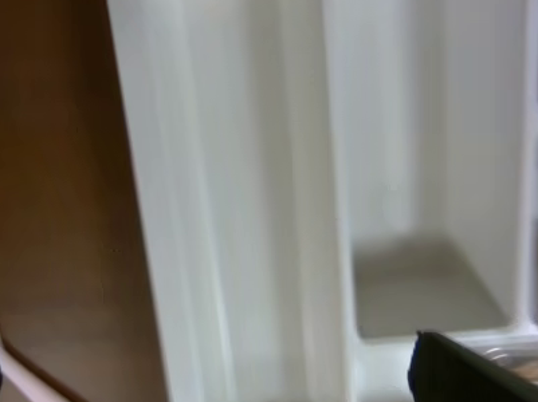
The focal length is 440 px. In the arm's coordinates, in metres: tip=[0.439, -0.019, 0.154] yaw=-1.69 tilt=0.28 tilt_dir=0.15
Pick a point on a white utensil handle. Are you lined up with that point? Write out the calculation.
White utensil handle: pixel (35, 391)
Going straight down, the gripper lands at: (228, 210)
Gap right in the picture ≈ -0.127 m
Gap up in the picture ≈ -0.126 m
Picture right, in the arm's axes = (cos(yaw), sin(yaw)) = (cos(-1.69), sin(-1.69)) = (-0.119, -0.993)
Picture up, in the arm's axes = (-sin(yaw), cos(yaw)) = (0.993, -0.119)
Move = gap right · picture right + gap up · picture up = -0.127 · (-0.119, -0.993) + (-0.126) · (0.993, -0.119) = (-0.110, 0.141) m
Target = tip + move = (0.439, -0.019) + (-0.110, 0.141) = (0.329, 0.122) m
Distance to move = √((-0.110)² + 0.141²) = 0.179 m
Lined up (within 0.02 m)? 0.179 ≥ 0.02, so no
